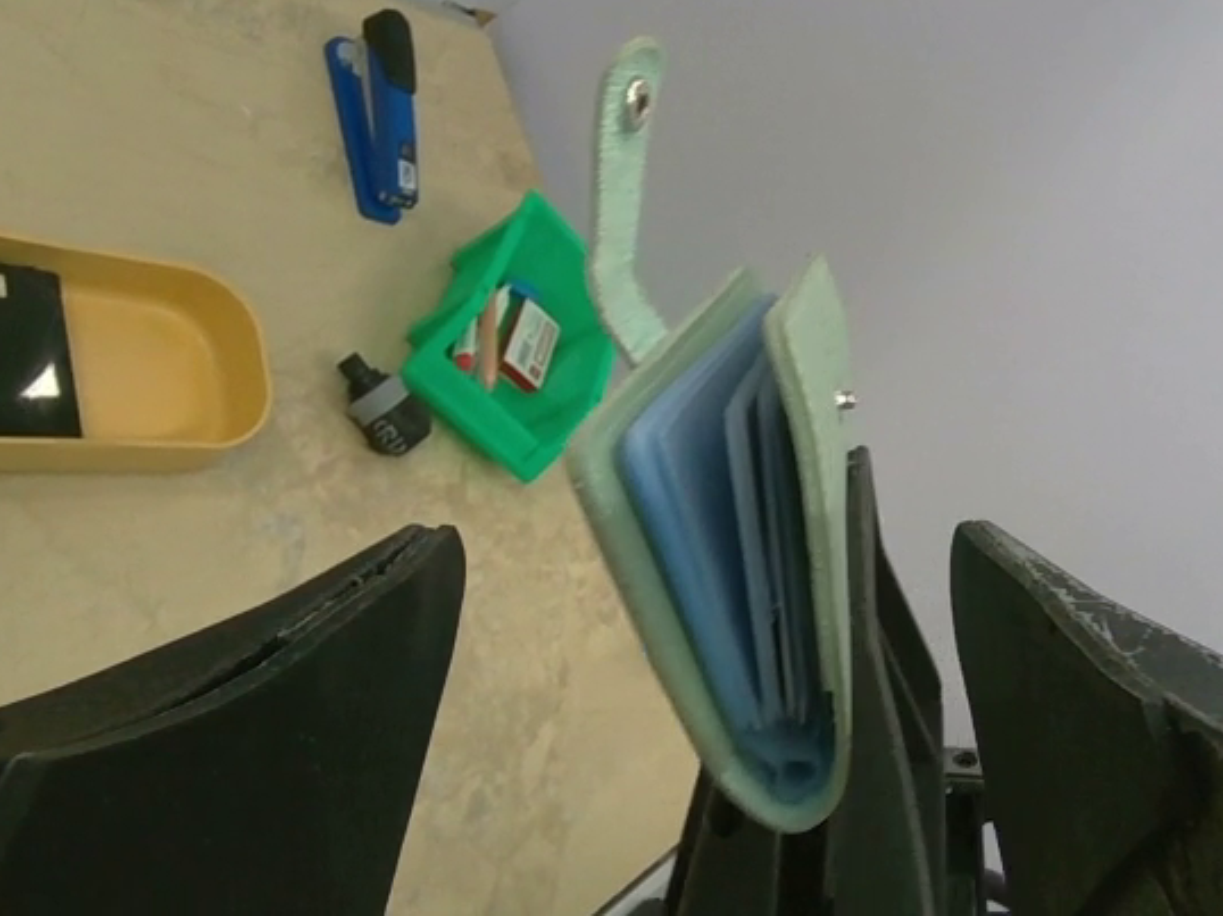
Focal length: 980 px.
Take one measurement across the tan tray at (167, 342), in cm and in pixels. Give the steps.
True size: about 10.7 cm
Edges: (22, 239), (22, 469)
Size in the image = 469 - 239 = 230 px
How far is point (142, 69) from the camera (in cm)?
57.6
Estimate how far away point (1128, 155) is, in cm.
68.2
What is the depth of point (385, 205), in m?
0.685
